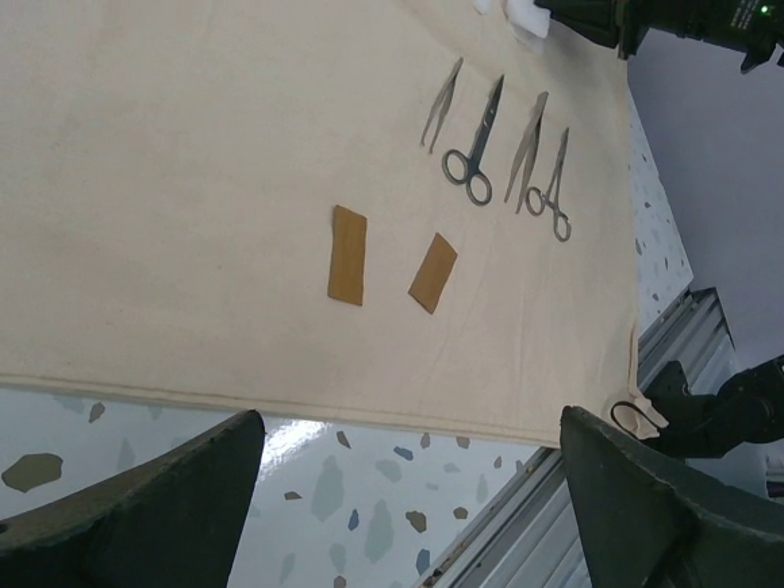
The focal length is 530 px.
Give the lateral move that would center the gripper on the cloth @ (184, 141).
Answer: Left by 12.2 cm.
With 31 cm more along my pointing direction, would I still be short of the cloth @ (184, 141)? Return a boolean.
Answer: False
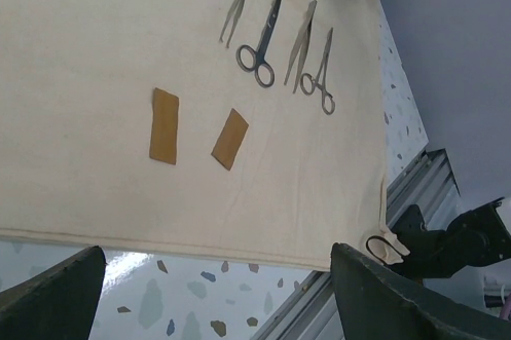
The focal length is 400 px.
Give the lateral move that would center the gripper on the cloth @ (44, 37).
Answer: Left by 12.2 cm.
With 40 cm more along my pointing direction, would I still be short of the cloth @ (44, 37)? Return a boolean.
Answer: False
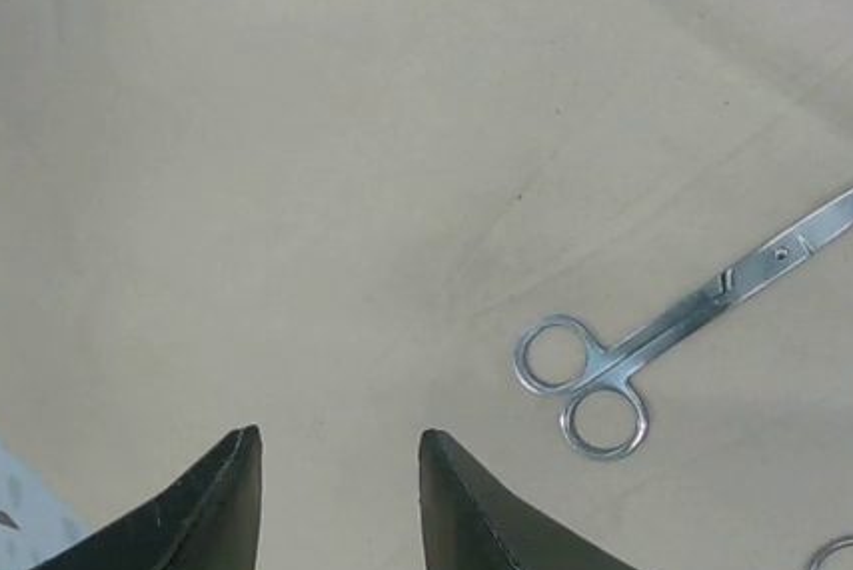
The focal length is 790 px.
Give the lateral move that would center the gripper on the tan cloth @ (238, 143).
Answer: Left by 4.1 cm.
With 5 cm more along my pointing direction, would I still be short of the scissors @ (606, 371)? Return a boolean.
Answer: True
